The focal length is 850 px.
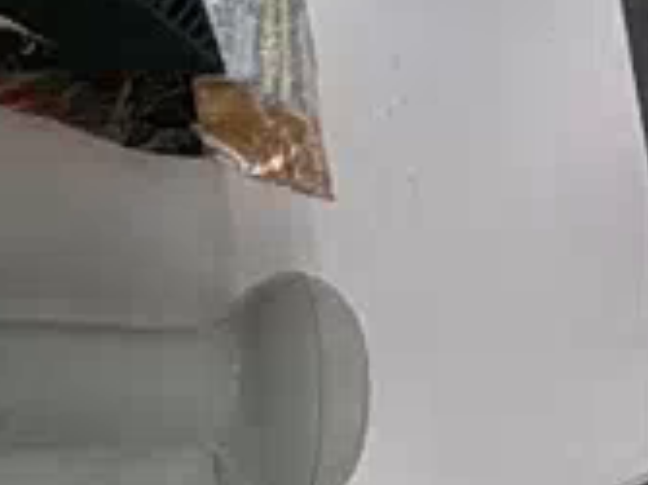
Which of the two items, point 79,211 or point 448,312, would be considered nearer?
point 79,211

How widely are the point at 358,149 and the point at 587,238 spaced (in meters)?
0.165

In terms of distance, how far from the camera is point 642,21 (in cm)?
226.8

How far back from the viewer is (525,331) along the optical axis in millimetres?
397

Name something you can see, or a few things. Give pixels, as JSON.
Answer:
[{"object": "scanner", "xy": [292, 393]}]

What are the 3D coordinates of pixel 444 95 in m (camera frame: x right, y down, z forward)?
(0.056, -0.068, 0.392)

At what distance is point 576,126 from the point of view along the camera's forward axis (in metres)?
0.463

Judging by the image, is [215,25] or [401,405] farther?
[401,405]

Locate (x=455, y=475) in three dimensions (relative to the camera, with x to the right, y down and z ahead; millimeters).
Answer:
(55, 98, 348)

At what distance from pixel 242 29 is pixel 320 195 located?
6.4 cm

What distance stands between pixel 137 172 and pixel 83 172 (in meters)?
0.017

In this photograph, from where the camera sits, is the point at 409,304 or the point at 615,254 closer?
the point at 409,304

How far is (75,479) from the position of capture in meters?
0.254

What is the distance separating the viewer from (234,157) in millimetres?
266

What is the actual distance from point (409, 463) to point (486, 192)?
5.40 inches

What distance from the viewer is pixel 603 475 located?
417 millimetres

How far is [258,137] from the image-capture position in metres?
0.262

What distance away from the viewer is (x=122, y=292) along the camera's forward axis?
273 millimetres
